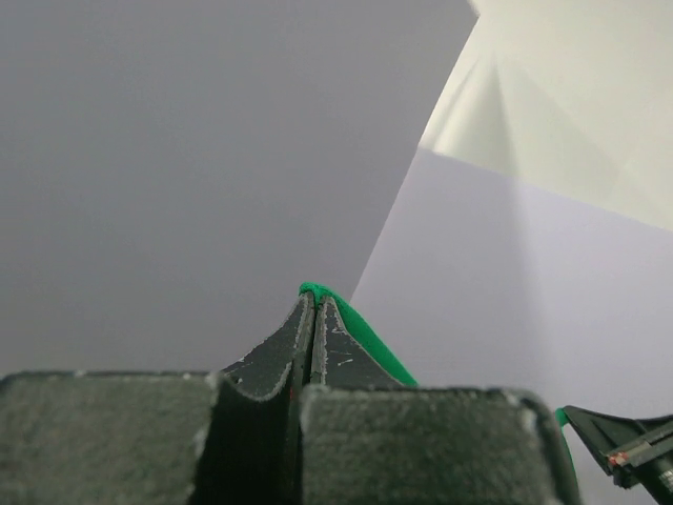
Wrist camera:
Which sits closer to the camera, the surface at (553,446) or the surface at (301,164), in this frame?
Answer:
the surface at (553,446)
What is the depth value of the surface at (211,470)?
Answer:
0.037 metres
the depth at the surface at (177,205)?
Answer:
0.623 metres
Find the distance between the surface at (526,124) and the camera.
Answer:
0.815 metres
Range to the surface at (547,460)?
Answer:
0.030 metres
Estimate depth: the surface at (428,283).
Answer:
0.945 metres
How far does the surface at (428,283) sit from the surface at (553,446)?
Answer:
0.937 metres
